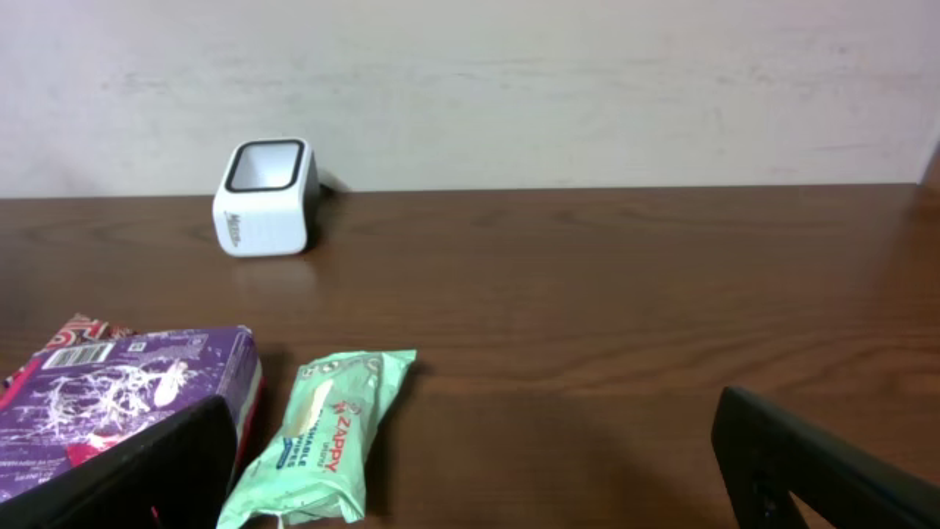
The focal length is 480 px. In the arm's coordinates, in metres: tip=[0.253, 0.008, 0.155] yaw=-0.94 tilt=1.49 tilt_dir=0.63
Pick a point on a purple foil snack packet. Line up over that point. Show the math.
Purple foil snack packet: pixel (103, 388)
Spot straight below the gripper: below the picture
Offset right in the picture ≈ -0.197 m
Offset up in the picture ≈ 0.118 m
Picture right, in the arm's axes = (cos(yaw), sin(yaw)) = (cos(-0.94), sin(-0.94)) = (0.590, -0.808)
Picture up, in the arm's axes = (-sin(yaw), cos(yaw)) = (0.808, 0.590)
Move = offset right × picture right + offset up × picture up = -0.197 × (0.590, -0.808) + 0.118 × (0.808, 0.590) = (-0.021, 0.229) m
Target = tip + move = (0.253, 0.008) + (-0.021, 0.229) = (0.232, 0.237) m
Length of the move = √((-0.021)² + 0.229²) = 0.230 m
Lined up to begin with (within 0.02 m)? 0.230 ≥ 0.02, so no
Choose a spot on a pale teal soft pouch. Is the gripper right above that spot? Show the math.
Pale teal soft pouch: pixel (301, 484)
Spot straight below the gripper: below the picture
Offset right in the picture ≈ -0.084 m
Offset up in the picture ≈ 0.077 m
Picture right, in the arm's axes = (cos(yaw), sin(yaw)) = (cos(-0.94), sin(-0.94)) = (0.590, -0.808)
Picture up, in the arm's axes = (-sin(yaw), cos(yaw)) = (0.808, 0.590)
Move = offset right × picture right + offset up × picture up = -0.084 × (0.590, -0.808) + 0.077 × (0.808, 0.590) = (0.013, 0.113) m
Target = tip + move = (0.253, 0.008) + (0.013, 0.113) = (0.266, 0.121) m
Length of the move = √(0.013² + 0.113²) = 0.114 m
Lined up (within 0.02 m)? 0.114 ≥ 0.02, so no
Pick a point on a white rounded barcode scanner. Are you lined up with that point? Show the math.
White rounded barcode scanner: pixel (269, 185)
Spot straight below the gripper: below the picture
Offset right in the picture ≈ -0.202 m
Offset up in the picture ≈ 0.381 m
Picture right, in the arm's axes = (cos(yaw), sin(yaw)) = (cos(-0.94), sin(-0.94)) = (0.590, -0.808)
Picture up, in the arm's axes = (-sin(yaw), cos(yaw)) = (0.808, 0.590)
Move = offset right × picture right + offset up × picture up = -0.202 × (0.590, -0.808) + 0.381 × (0.808, 0.590) = (0.189, 0.388) m
Target = tip + move = (0.253, 0.008) + (0.189, 0.388) = (0.442, 0.396) m
Length of the move = √(0.189² + 0.388²) = 0.432 m
Lined up (within 0.02 m)? 0.432 ≥ 0.02, so no
